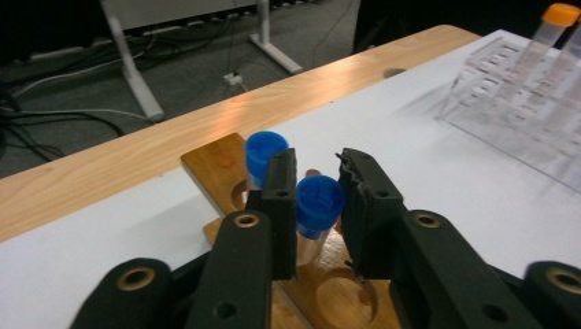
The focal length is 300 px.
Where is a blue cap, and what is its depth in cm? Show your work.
Position in the image: (319, 192)
Edge pixels: (320, 176), (320, 235)
Size in pixels = 235 - 176 = 59 px
Real size: about 1.7 cm
Depth = focal length * real size / size in pixels = 300 * 1.7 / 59 = 8.6 cm
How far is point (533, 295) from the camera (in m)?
0.055
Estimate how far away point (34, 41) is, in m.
1.532
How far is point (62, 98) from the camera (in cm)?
136.9
